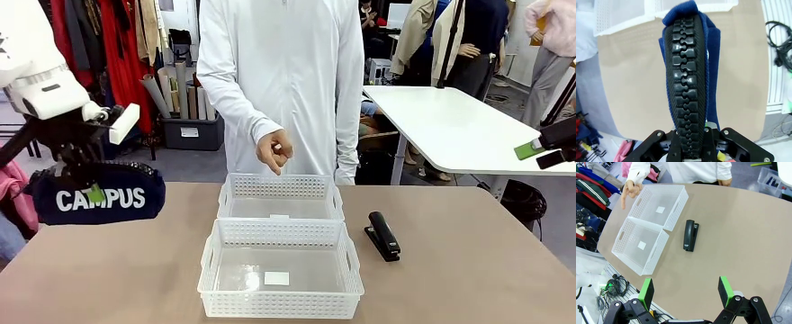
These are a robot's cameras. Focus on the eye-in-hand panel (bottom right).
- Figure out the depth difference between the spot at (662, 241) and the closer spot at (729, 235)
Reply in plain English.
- The offset in depth of the spot at (662, 241) relative to the spot at (729, 235) is 0.085 metres.
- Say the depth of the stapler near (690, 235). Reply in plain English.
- The stapler near (690, 235) is at a depth of 0.447 metres.
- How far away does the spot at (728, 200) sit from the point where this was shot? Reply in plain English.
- Seen from the camera, the spot at (728, 200) lies at a depth of 0.470 metres.
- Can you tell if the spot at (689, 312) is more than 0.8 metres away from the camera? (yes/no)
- No
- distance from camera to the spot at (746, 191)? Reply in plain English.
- The range from the camera to the spot at (746, 191) is 0.443 metres.
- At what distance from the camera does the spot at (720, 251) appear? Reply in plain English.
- From the viewpoint of this photo, the spot at (720, 251) is 0.428 metres away.
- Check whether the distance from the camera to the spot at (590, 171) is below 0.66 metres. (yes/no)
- No
